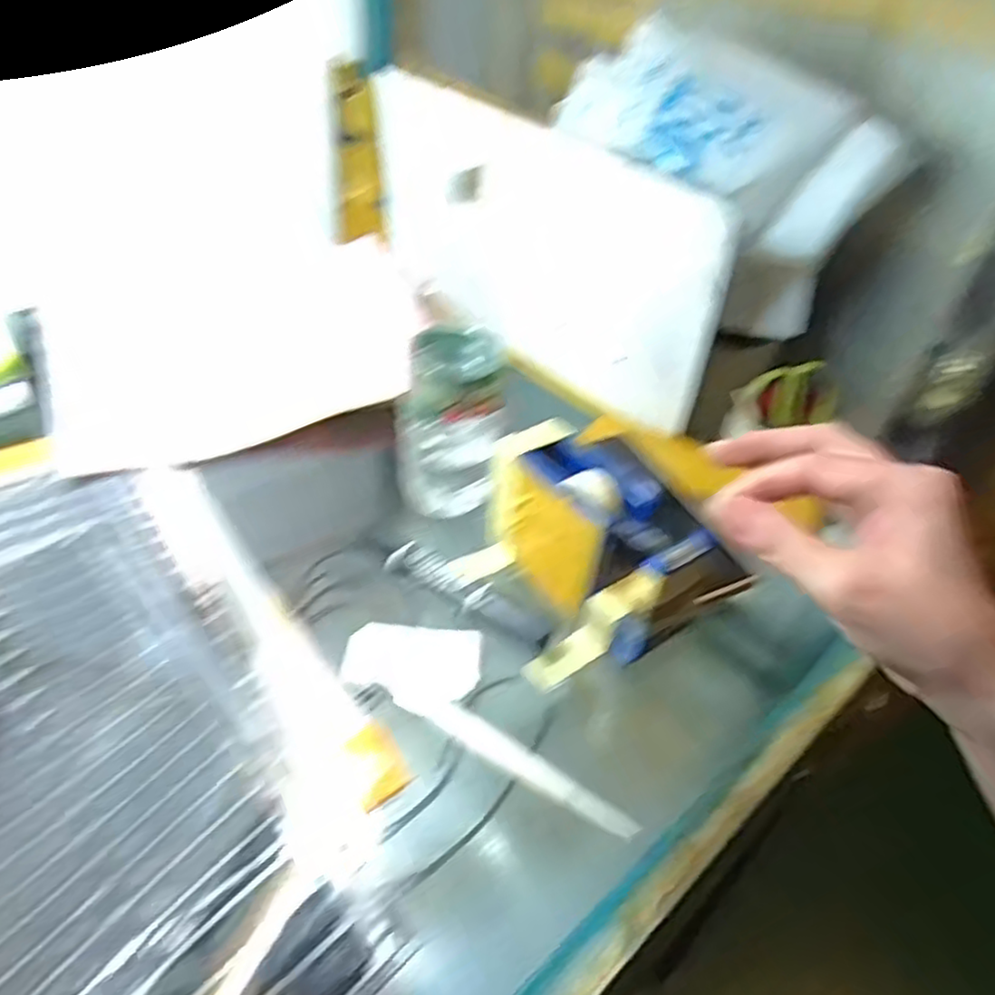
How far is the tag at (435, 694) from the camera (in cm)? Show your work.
Edges: (342, 658), (640, 829)
Physical span across the view ~ 18.0 cm
Span in the image = sqrt((640 - 342)**2 + (829 - 658)**2) = 344 px
Focal length ~ 690 px
Distance from the camera = focal length * physical span / span in the image = 690 * 18.0 / 344 = 36.1 cm
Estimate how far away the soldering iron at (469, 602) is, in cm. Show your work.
Edges: (392, 550), (547, 641)
Physical span across the view ~ 10.8 cm
Span in the image = sqrt((547 - 392)**2 + (641 - 550)**2) = 180 px
Distance from the camera = focal length * physical span / span in the image = 690 * 10.8 / 180 = 41.4 cm
